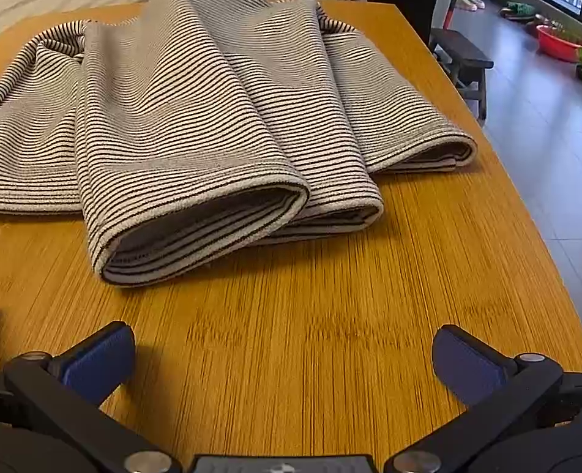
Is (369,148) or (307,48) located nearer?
(369,148)

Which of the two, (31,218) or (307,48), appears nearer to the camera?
(31,218)

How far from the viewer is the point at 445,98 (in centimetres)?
30.7

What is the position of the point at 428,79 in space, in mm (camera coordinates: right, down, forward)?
(108, -122, 331)

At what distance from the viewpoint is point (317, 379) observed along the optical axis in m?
0.14

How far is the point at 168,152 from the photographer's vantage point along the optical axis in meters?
0.20

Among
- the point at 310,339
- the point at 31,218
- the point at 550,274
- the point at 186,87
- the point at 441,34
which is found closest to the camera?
the point at 310,339

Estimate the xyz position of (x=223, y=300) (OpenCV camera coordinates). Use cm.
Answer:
(-2.5, 2.4, 16.7)

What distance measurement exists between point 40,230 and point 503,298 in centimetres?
20.8

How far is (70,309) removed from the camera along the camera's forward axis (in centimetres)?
16.0

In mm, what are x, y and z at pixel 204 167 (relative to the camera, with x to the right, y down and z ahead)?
(-34, -27, 174)

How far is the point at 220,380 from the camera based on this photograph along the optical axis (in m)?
0.14

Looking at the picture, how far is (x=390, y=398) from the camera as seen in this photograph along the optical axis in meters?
0.14

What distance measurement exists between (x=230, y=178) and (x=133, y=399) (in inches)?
3.26

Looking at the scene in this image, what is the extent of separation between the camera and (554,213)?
3.582 feet

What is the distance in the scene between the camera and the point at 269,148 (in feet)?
0.60

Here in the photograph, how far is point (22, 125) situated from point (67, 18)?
341 millimetres

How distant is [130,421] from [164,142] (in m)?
0.13

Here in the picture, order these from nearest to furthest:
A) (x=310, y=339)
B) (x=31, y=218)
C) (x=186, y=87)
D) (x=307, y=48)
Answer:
1. (x=310, y=339)
2. (x=31, y=218)
3. (x=186, y=87)
4. (x=307, y=48)

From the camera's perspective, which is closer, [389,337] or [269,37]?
[389,337]

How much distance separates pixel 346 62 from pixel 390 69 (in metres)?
0.03

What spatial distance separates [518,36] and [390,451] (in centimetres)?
295.4

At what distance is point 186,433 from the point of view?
4.98 inches
